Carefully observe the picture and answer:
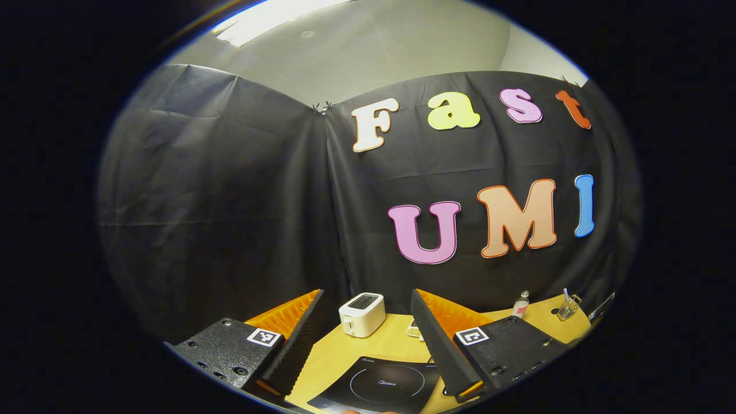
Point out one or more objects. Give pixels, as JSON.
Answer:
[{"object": "induction cooktop", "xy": [382, 384]}]

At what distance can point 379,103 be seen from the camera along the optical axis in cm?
74.9

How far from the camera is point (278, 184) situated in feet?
2.206

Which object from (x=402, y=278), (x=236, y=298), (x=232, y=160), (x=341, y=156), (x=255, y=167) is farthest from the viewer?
(x=341, y=156)

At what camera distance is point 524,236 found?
1.628 ft

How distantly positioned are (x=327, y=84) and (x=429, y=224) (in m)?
1.242

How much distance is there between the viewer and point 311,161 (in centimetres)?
83.1

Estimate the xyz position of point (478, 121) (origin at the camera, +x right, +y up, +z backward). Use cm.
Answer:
(42.6, 39.0, -54.6)

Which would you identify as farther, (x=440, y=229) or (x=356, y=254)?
(x=356, y=254)

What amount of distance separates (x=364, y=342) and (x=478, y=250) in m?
0.579

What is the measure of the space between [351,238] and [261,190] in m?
0.462

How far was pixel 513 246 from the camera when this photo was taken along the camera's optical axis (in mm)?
520

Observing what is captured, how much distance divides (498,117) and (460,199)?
1.405ft

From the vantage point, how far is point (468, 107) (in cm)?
55.2

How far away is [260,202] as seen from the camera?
0.600 meters

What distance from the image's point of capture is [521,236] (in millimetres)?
500

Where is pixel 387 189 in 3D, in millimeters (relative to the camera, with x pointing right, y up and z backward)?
(78, 95, -742)

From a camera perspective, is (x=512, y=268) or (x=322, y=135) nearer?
(x=512, y=268)
